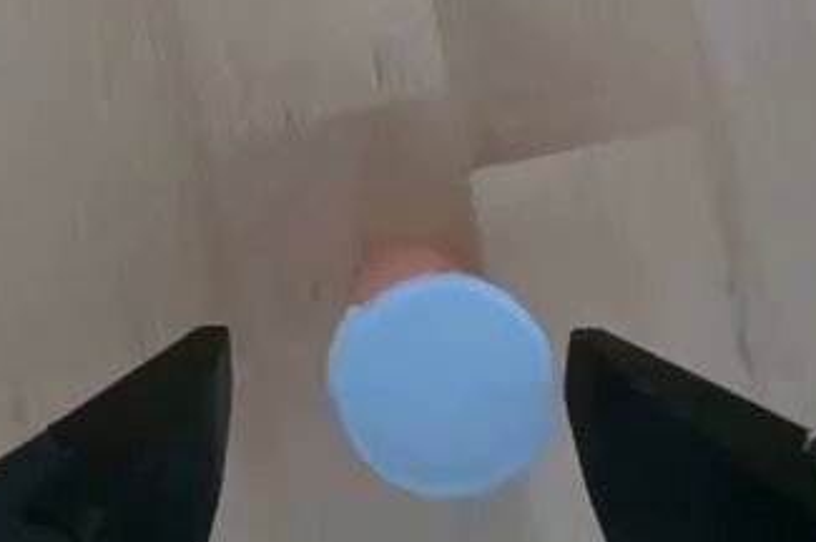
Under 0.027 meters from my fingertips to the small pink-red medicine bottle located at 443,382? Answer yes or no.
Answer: Yes
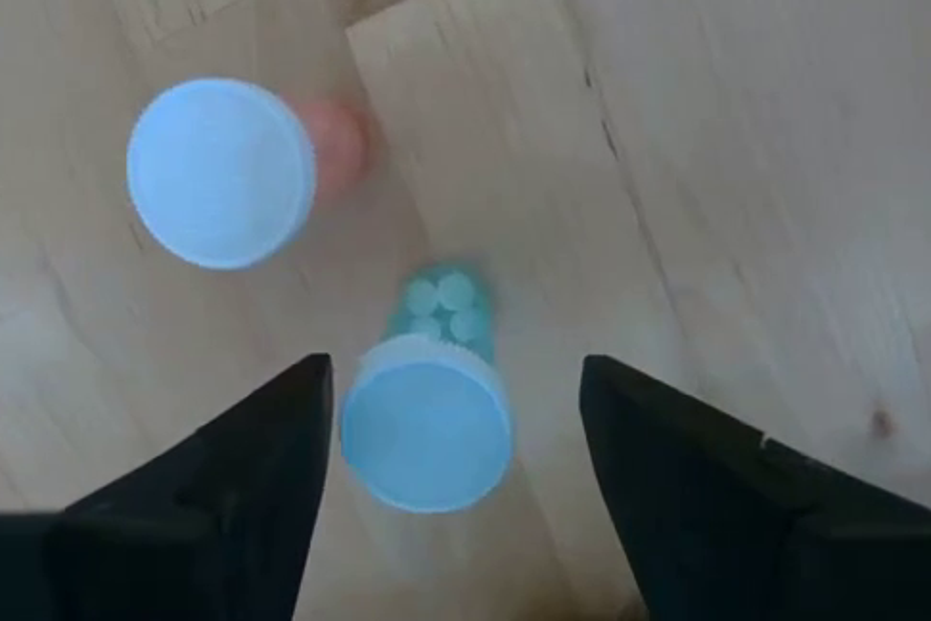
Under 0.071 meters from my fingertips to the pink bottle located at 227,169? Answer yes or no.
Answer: Yes
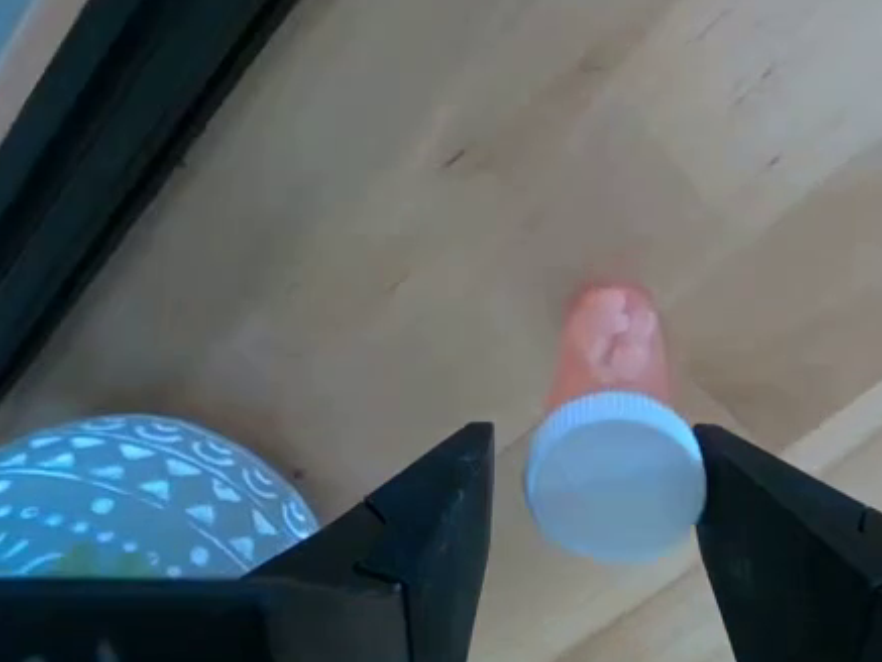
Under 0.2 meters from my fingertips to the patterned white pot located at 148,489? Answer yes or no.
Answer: Yes
